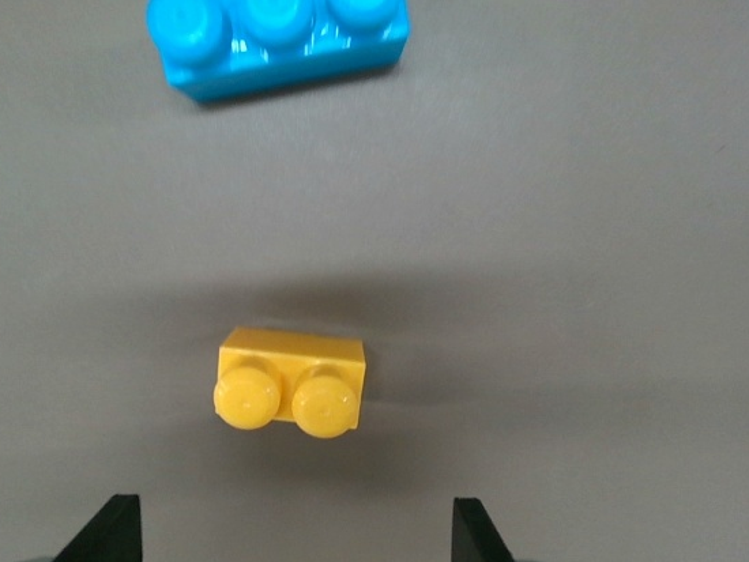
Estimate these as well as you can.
**Where do I need to move, side to side and up and down, to be pointing at the yellow block at pixel (292, 381)?**
left: 0.7 centimeters and up: 2.6 centimeters

**What forward advance puts the fingertips level with the yellow block at pixel (292, 381)?**
6.2 centimeters

